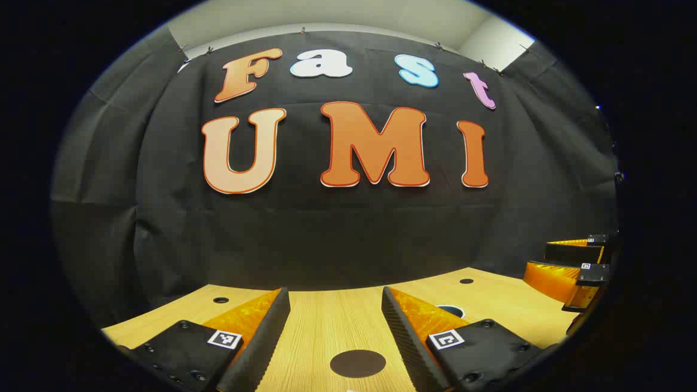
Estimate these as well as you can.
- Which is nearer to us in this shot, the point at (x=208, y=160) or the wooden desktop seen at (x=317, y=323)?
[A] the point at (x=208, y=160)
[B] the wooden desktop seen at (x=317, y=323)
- [B] the wooden desktop seen at (x=317, y=323)
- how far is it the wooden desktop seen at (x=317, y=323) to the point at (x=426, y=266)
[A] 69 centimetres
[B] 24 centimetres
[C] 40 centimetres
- [C] 40 centimetres
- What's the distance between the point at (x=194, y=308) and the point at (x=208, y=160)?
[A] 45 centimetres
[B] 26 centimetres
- [A] 45 centimetres
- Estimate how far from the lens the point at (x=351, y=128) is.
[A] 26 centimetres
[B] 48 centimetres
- [B] 48 centimetres
